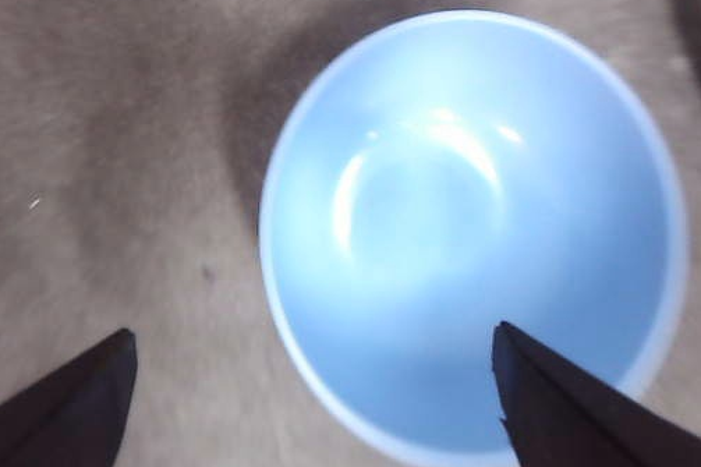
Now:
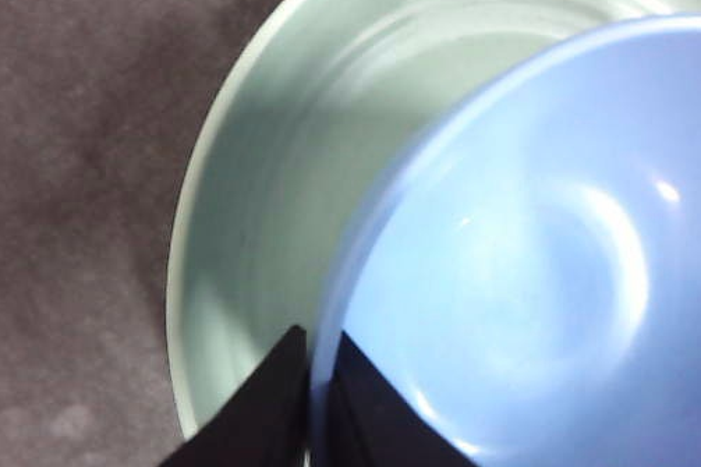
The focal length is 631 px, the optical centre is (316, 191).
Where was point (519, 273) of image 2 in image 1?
out of view
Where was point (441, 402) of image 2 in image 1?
out of view
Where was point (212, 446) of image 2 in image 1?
on the gripper
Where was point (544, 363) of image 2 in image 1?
out of view
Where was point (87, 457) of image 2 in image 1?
[625, 11]
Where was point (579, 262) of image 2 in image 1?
out of view
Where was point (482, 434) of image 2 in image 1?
out of view
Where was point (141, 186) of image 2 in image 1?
out of view
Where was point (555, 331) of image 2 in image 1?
out of view
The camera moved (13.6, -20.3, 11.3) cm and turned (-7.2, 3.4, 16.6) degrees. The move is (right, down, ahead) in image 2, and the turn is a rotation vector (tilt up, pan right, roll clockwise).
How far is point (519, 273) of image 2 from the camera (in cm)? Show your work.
Same point in image 1: out of view, so can't triangulate
Depth ≈ 15.6 cm
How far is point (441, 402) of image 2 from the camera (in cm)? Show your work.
Same point in image 1: out of view, so can't triangulate
Depth ≈ 15.1 cm
